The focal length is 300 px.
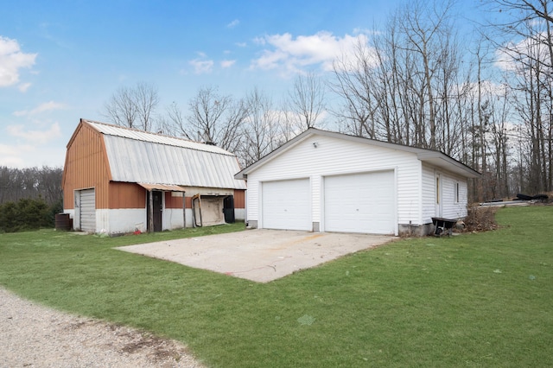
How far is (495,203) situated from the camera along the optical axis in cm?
2241

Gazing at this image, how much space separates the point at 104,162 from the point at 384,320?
1496 centimetres

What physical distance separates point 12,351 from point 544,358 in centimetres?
512

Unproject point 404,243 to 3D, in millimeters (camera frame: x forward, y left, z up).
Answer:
(8930, -3762, -1735)

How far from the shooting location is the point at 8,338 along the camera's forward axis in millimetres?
3494

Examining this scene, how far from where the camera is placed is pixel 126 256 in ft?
27.8

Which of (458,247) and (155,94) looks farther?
(155,94)

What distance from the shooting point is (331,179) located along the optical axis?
488 inches

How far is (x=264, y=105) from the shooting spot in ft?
106

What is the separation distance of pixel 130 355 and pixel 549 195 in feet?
88.1

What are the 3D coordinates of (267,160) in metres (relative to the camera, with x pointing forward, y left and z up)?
(14.30, 0.43, 1.12)

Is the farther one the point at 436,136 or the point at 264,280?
the point at 436,136

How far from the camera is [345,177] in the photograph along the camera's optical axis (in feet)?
39.4

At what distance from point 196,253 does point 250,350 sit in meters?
5.81

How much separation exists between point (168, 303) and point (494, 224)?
12.8m

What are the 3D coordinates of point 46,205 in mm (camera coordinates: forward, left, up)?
(23562, 17816, -1638)

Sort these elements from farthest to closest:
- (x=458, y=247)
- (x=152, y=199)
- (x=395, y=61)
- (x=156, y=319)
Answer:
(x=395, y=61) → (x=152, y=199) → (x=458, y=247) → (x=156, y=319)

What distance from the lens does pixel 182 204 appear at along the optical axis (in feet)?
56.4

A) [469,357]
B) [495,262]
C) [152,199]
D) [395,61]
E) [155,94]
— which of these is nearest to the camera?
[469,357]

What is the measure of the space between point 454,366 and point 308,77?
87.4ft

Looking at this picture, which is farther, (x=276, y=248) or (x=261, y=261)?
(x=276, y=248)

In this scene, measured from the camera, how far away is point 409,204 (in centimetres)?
1027

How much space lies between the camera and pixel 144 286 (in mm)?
5387
